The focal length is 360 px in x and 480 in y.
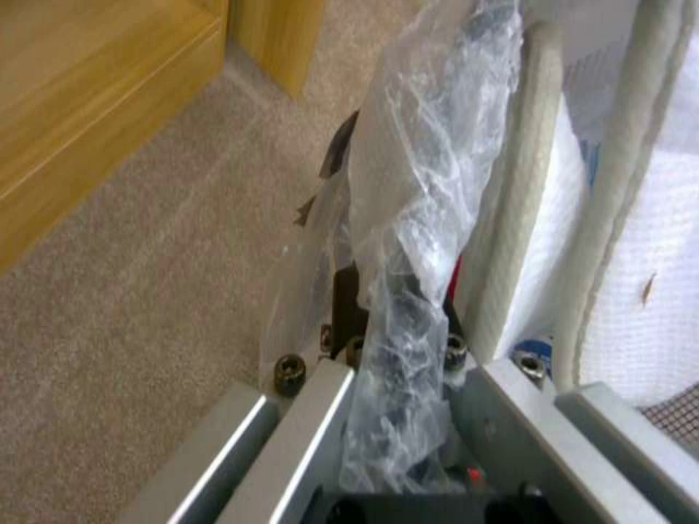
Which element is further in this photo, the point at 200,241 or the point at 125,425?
the point at 200,241

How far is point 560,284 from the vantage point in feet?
0.46

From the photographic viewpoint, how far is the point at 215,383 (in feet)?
1.60

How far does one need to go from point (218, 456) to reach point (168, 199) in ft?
1.74

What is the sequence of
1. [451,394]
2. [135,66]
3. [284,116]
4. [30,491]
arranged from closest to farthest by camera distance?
[451,394], [30,491], [135,66], [284,116]

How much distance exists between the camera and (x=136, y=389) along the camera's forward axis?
447 millimetres

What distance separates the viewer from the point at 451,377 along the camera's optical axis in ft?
0.34

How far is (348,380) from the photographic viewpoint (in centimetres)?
9.3

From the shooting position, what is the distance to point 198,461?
7.1 centimetres

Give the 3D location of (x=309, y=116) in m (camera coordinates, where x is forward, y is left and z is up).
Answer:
(0.709, 0.075, 0.224)

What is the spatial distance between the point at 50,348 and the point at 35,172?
0.16 metres

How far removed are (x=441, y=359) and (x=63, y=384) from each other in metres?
0.49

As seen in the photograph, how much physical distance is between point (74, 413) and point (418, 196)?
49.0 centimetres

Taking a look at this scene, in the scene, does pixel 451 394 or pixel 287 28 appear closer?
pixel 451 394

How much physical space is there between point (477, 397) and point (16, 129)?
526 millimetres

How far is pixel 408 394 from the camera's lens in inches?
3.90

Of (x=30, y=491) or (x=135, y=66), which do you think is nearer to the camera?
(x=30, y=491)

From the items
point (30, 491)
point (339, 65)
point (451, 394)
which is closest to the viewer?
point (451, 394)

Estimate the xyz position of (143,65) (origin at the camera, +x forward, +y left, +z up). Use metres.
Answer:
(0.487, 0.282, 0.208)

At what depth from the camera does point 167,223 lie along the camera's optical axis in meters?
0.52

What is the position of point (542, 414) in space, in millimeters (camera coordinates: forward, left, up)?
(79, -44, -25)

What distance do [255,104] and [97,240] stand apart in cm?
31.9

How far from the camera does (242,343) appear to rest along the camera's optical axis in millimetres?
515
